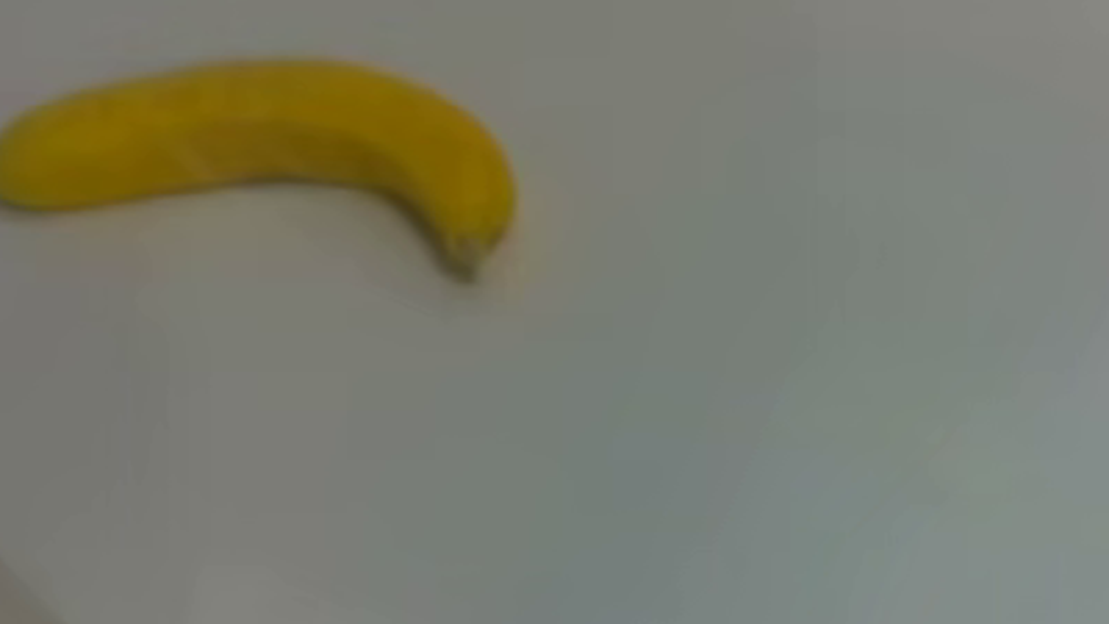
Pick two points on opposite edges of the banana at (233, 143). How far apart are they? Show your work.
Physical size ≈ 15.7 cm
Edge pixels: (27, 113), (515, 185)
Size in pixels = √((515 − 27)² + (185 − 113)²) = 493 px
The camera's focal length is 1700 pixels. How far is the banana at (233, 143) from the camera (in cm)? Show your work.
Distance = focal length × physical size / size in pixels = 1700 × 15.7 / 493 = 54.1 cm
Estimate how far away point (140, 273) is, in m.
0.51
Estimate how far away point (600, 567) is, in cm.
44.2
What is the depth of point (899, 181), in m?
0.52
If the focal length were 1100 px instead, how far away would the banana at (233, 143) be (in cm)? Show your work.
Distance = focal length × physical size / size in pixels = 1100 × 15.7 / 493 = 35.0 cm
